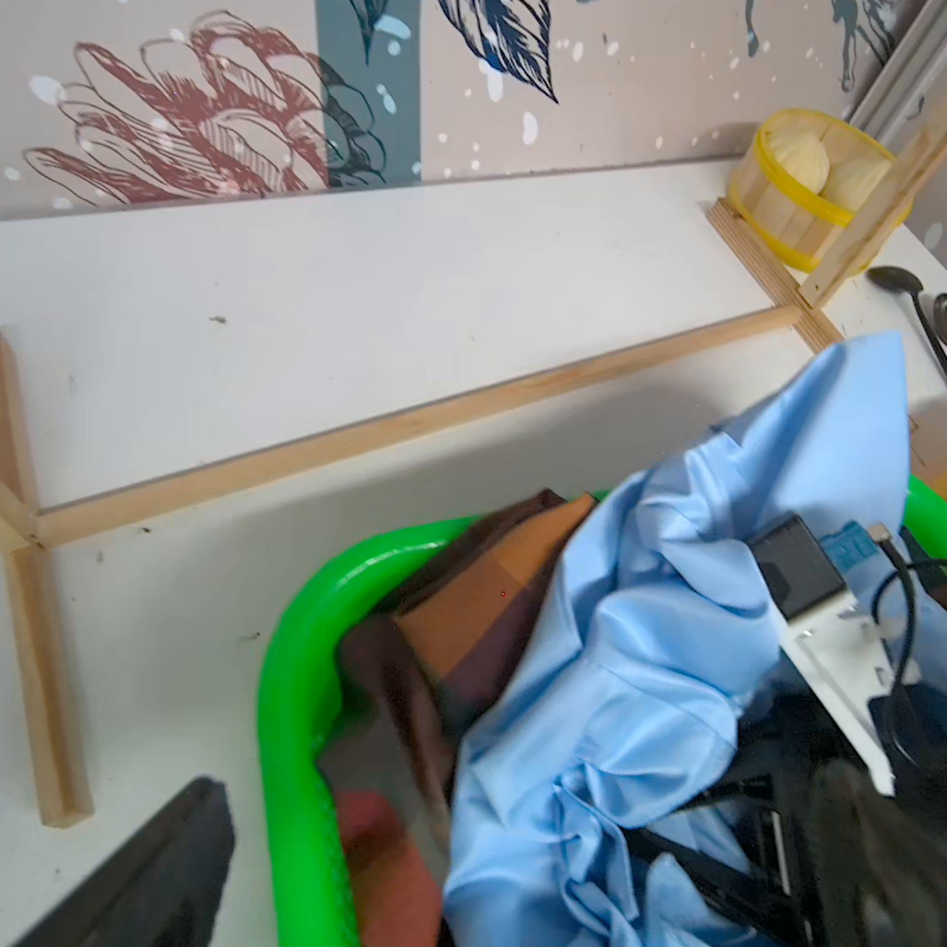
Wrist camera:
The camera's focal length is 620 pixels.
I'd like the distance from the camera to the light blue shirt at <634, 656>. Give it in inches. 9.2 inches
I'd like the distance from the camera to the green basket at <289, 722>. Give it in inches. 9.8 inches
Which way should I jog the tool to line it up with the green basket at <289, 722>, left or right? left
Which way is the light blue shirt at <634, 656> from the fingertips, left or right, and how far? Give it in inches. 1.9 inches to the right
